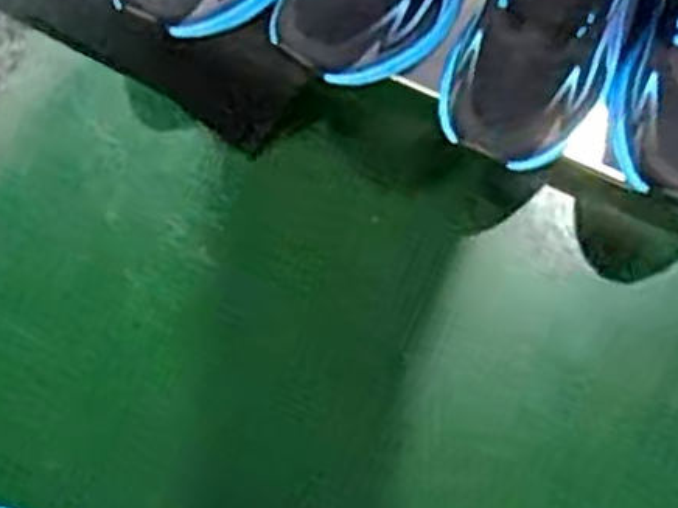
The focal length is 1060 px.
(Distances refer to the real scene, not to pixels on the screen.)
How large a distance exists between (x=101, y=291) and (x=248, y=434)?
12.2 centimetres

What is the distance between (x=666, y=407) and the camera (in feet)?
2.107

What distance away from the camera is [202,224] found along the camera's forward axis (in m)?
0.651

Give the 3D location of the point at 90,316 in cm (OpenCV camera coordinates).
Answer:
(-14.9, 3.6, 64.7)

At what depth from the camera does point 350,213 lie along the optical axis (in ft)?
2.187

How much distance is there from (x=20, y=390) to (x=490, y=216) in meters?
0.302

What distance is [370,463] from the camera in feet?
2.084

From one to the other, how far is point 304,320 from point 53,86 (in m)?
0.219

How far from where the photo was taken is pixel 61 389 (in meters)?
0.640

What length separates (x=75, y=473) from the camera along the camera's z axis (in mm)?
629

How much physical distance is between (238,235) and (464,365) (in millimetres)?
157

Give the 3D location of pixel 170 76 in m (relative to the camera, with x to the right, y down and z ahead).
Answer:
(-0.110, -0.116, 0.683)

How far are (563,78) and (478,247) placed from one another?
123 mm

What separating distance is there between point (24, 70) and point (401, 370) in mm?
304

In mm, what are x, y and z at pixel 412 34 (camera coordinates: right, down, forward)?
(44, -129, 613)

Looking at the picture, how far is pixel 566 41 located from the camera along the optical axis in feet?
1.946

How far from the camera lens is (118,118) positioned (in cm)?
66.1

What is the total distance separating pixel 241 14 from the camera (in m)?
0.625
